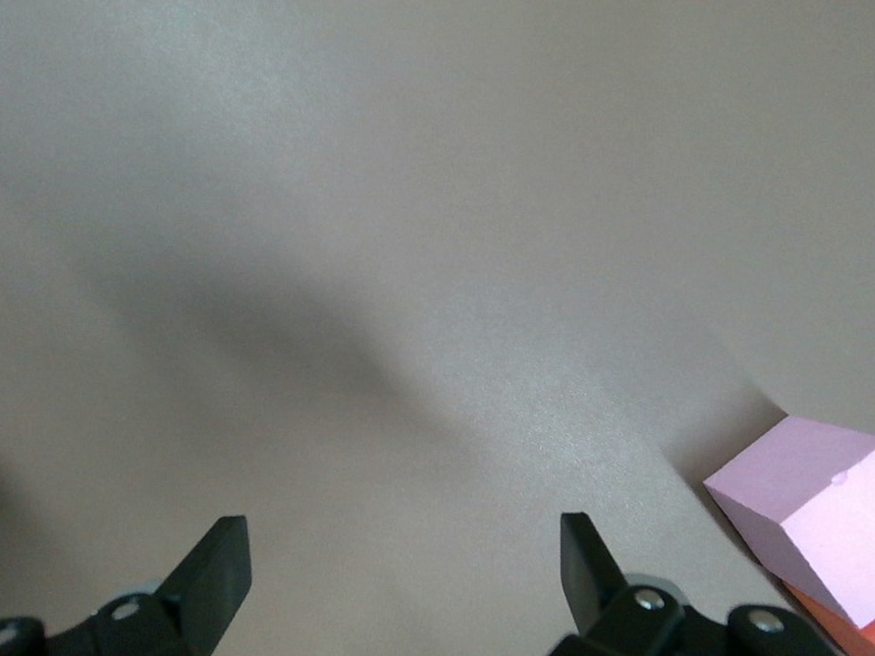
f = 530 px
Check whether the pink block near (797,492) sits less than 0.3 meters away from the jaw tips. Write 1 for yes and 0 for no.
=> 1
